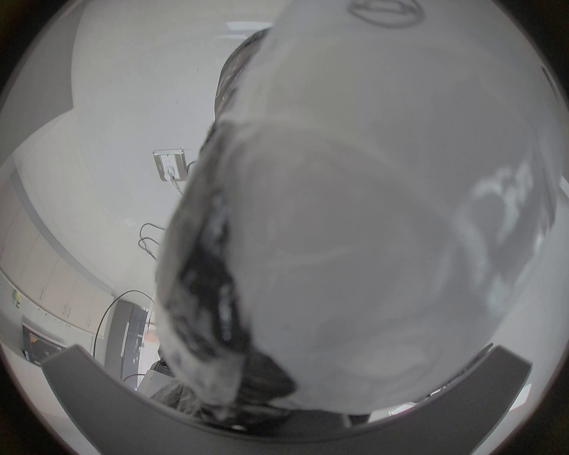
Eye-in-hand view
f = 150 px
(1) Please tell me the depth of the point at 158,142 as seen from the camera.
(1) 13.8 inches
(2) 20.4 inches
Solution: (1)
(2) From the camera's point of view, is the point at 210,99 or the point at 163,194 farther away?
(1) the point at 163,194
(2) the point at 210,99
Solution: (1)
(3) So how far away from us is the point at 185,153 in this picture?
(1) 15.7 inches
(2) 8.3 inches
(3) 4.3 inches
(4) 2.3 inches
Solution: (1)
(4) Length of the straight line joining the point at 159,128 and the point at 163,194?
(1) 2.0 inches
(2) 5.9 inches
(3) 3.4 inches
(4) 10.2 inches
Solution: (4)
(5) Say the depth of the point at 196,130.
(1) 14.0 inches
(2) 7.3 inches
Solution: (1)
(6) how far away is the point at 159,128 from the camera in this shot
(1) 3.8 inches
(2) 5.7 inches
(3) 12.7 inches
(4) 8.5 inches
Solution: (3)
